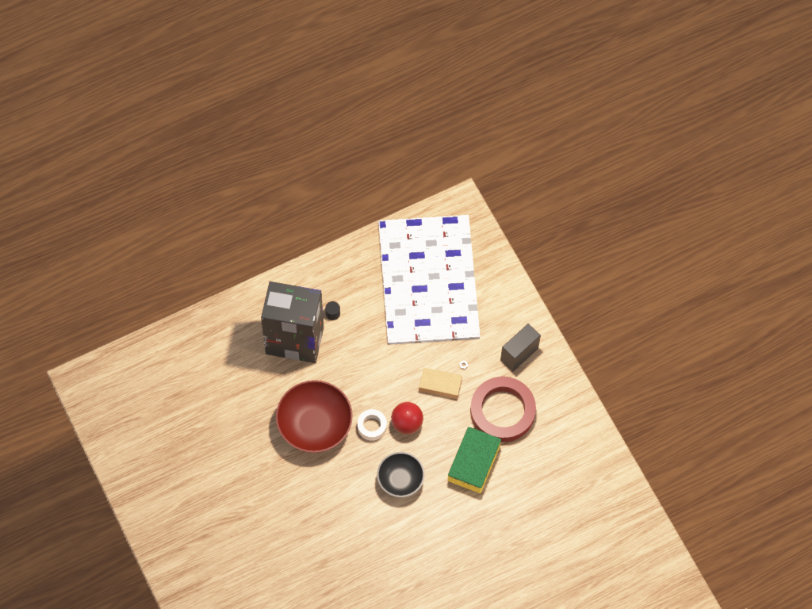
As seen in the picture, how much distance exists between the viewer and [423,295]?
3.942m

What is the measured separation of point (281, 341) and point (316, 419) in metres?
0.152

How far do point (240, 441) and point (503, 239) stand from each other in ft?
2.007

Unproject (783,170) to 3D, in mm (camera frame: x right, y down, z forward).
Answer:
(862, -305, 4993)

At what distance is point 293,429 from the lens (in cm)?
384.3

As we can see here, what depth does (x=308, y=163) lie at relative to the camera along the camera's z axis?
196.36 inches

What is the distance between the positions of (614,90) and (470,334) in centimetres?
133.1

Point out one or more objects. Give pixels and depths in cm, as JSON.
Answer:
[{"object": "bowl", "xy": [400, 474], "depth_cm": 381.6}]

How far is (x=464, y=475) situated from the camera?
3.785 metres

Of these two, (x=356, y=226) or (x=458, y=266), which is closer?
(x=458, y=266)

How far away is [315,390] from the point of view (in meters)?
3.857

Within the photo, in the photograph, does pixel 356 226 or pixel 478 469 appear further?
pixel 356 226

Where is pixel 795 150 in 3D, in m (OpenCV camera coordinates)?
(0.892, -0.353, 5.014)

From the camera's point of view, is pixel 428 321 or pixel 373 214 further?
pixel 373 214

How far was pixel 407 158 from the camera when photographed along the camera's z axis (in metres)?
4.995

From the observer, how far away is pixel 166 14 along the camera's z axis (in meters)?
5.137

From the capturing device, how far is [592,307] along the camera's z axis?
4.855 m

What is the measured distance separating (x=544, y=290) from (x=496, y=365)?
0.989m
